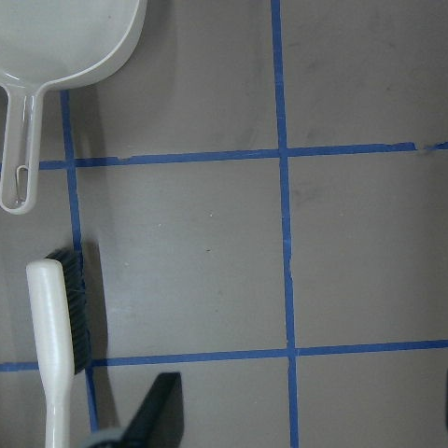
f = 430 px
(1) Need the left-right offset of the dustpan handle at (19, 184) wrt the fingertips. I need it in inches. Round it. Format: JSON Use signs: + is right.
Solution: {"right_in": -11}
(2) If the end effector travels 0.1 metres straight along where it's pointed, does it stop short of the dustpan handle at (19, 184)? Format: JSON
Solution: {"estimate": true}
